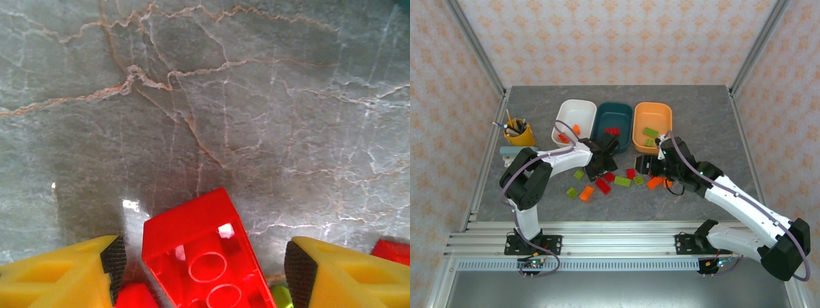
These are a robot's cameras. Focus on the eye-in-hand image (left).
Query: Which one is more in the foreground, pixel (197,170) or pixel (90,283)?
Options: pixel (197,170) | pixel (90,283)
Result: pixel (90,283)
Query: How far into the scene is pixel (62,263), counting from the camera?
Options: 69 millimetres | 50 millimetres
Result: 69 millimetres
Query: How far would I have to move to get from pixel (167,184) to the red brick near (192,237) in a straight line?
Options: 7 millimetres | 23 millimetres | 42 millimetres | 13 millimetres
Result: 23 millimetres
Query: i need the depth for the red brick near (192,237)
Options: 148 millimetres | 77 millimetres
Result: 77 millimetres
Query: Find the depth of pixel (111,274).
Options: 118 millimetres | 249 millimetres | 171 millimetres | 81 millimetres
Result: 81 millimetres
